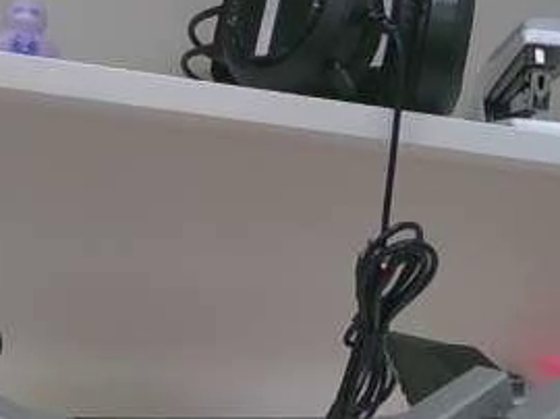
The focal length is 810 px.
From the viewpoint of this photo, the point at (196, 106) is 16.7 inches away.
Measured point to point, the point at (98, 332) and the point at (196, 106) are 11.7 inches apart.
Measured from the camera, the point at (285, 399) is 28.4 inches away.
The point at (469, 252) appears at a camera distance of 30.3 inches.
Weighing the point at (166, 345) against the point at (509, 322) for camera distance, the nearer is the point at (166, 345).
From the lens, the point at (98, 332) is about 25.8 inches away.
